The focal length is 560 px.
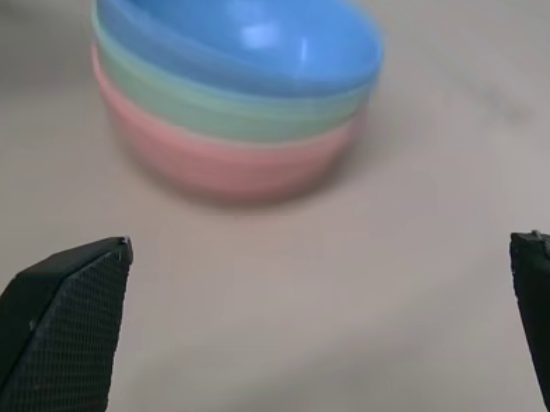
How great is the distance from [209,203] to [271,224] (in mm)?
32

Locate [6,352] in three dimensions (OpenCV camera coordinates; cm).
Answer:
(-3.1, 1.7, 6.4)

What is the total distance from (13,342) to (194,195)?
208mm

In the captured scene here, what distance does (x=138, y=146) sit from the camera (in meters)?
0.25

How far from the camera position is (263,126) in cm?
22.5

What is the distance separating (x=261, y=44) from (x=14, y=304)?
25.8cm

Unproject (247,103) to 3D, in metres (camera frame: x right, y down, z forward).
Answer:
(-0.011, -0.040, 0.216)

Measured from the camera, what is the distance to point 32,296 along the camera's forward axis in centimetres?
7.3

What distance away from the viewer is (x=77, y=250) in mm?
92

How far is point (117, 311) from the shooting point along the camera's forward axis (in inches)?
3.77

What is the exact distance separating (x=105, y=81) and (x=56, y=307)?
7.23 inches

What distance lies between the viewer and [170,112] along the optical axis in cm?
22.4

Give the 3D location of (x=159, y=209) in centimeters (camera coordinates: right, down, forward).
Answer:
(-5.4, 0.2, 26.0)

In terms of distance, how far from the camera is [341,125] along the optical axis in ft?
0.82

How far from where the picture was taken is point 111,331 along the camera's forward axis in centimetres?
9.2

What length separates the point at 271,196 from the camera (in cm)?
27.9

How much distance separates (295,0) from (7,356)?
27.6cm

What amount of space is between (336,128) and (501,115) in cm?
19.4
